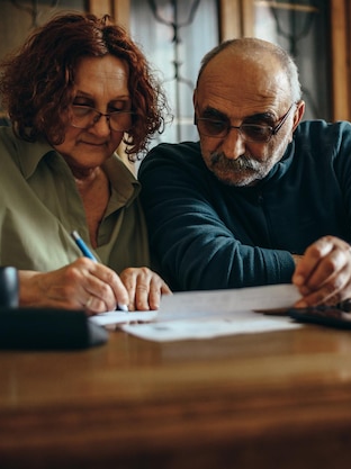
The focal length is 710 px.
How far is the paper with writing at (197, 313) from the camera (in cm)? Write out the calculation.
Endpoints: (93, 318), (297, 301)
Actual size: about 30.9 cm
Size in pixels = sqrt((297 - 93)^2 + (318 - 301)^2) = 205 px
Depth = focal length * actual size / size in pixels = 710 * 30.9 / 205 = 107.0 cm
